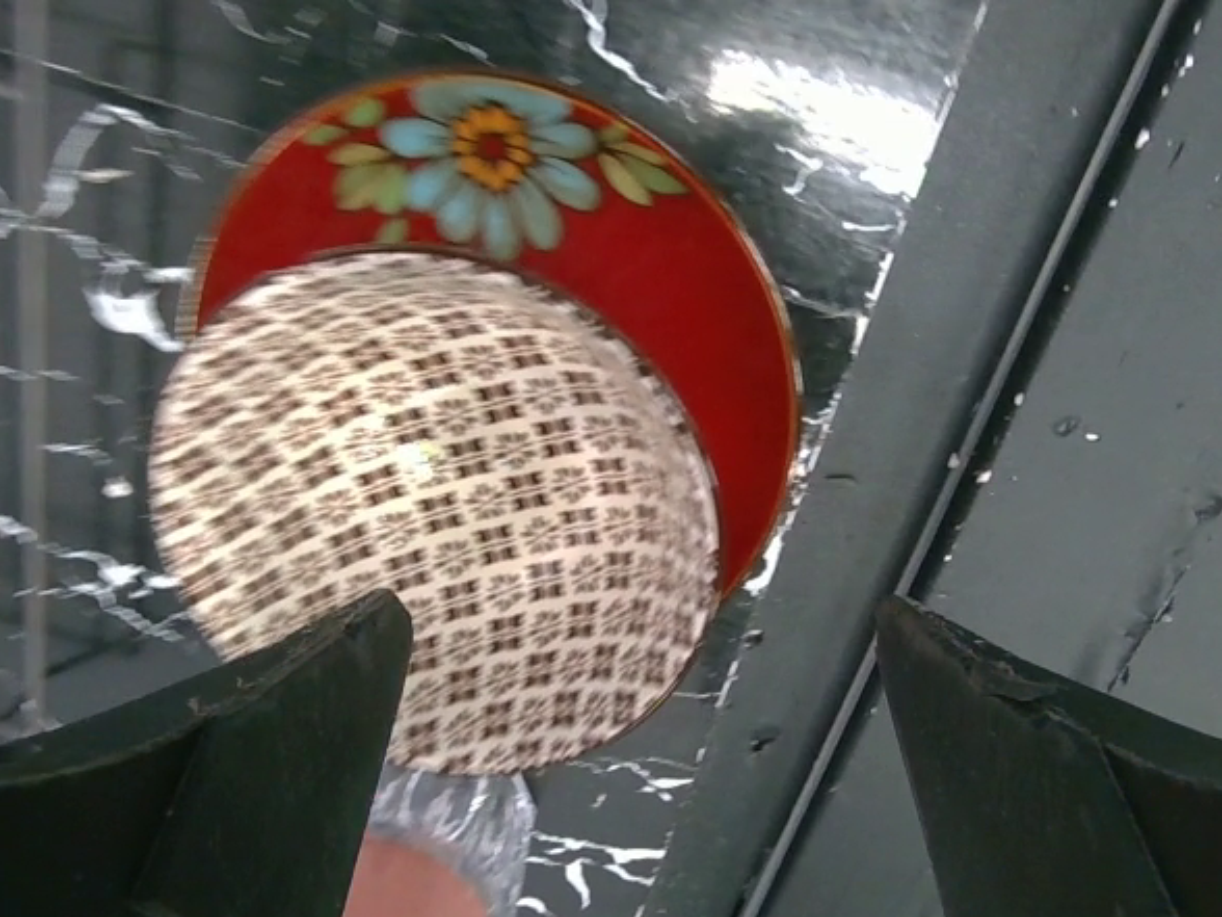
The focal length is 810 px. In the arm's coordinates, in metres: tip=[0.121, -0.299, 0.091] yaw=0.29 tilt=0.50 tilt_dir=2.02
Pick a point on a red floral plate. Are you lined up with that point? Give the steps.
Red floral plate: at (612, 229)
Going straight down, the gripper lands at: (650, 584)
Offset right in the picture ≈ -0.016 m
Offset up in the picture ≈ 0.063 m
Picture right, in the arm's axes = (cos(yaw), sin(yaw)) = (cos(0.29), sin(0.29)) = (0.958, 0.286)
Picture up, in the arm's axes = (-sin(yaw), cos(yaw)) = (-0.286, 0.958)
Move = offset right · picture right + offset up · picture up = -0.016 · (0.958, 0.286) + 0.063 · (-0.286, 0.958) = (-0.033, 0.056) m
Target = tip + move = (0.121, -0.299) + (-0.033, 0.056) = (0.088, -0.243) m
Length of the move = √((-0.033)² + 0.056²) = 0.065 m
Lined up (within 0.02 m)? 0.065 ≥ 0.02, so no
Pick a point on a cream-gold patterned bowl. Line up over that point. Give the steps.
Cream-gold patterned bowl: at (424, 531)
Going straight down, the gripper lands at: (650, 584)
Offset right in the picture ≈ -0.043 m
Offset up in the picture ≈ 0.011 m
Picture right, in the arm's axes = (cos(yaw), sin(yaw)) = (cos(0.29), sin(0.29)) = (0.958, 0.286)
Picture up, in the arm's axes = (-sin(yaw), cos(yaw)) = (-0.286, 0.958)
Move = offset right · picture right + offset up · picture up = -0.043 · (0.958, 0.286) + 0.011 · (-0.286, 0.958) = (-0.044, -0.002) m
Target = tip + move = (0.121, -0.299) + (-0.044, -0.002) = (0.077, -0.301) m
Length of the move = √((-0.044)² + (-0.002)²) = 0.044 m
Lined up before the move (within 0.02 m)? 0.044 ≥ 0.02, so no
